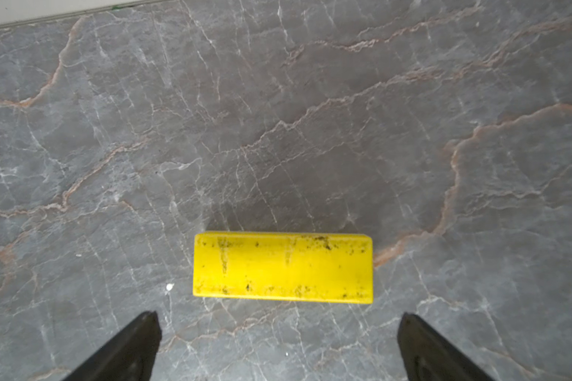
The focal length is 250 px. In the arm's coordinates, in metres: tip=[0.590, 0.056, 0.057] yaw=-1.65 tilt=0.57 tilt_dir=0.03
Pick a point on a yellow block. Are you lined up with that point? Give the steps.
Yellow block: pixel (247, 264)
Going straight down, the gripper lands at: (288, 299)
Gap right in the image ≈ -0.020 m
Gap up in the image ≈ 0.015 m
Image right, in the arm's axes = (cos(yaw), sin(yaw)) = (cos(-1.65), sin(-1.65)) = (-0.079, -0.997)
Image up, in the arm's axes = (-sin(yaw), cos(yaw)) = (0.997, -0.079)
Move = gap right · image right + gap up · image up = -0.020 · (-0.079, -0.997) + 0.015 · (0.997, -0.079) = (0.017, 0.019) m
Target = tip + move = (0.590, 0.056) + (0.017, 0.019) = (0.607, 0.075) m
Length of the move = √(0.017² + 0.019²) = 0.025 m
Lined up (within 0.02 m)? 0.025 ≥ 0.02, so no
